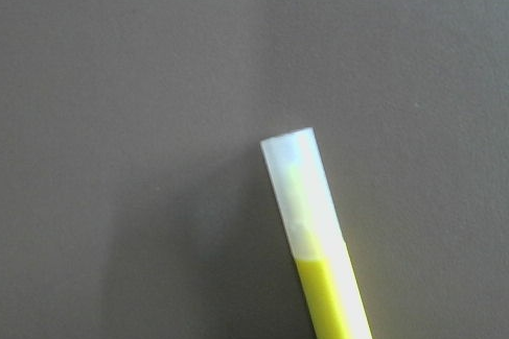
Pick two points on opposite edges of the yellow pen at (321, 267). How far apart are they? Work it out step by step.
Physical size ≈ 1.5 cm
Endpoints: (299, 274), (350, 259)
Size in pixels = √((350 − 299)² + (274 − 259)²) = 53 px
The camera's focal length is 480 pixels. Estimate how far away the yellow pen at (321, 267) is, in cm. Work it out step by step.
Distance = focal length × physical size ÷ size in pixels = 480 × 1.5 ÷ 53 = 13.6 cm
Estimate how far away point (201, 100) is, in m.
0.145
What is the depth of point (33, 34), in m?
0.144
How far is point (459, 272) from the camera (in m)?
0.147
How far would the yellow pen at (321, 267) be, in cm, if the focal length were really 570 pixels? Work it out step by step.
Distance = focal length × physical size ÷ size in pixels = 570 × 1.5 ÷ 53 = 16.1 cm
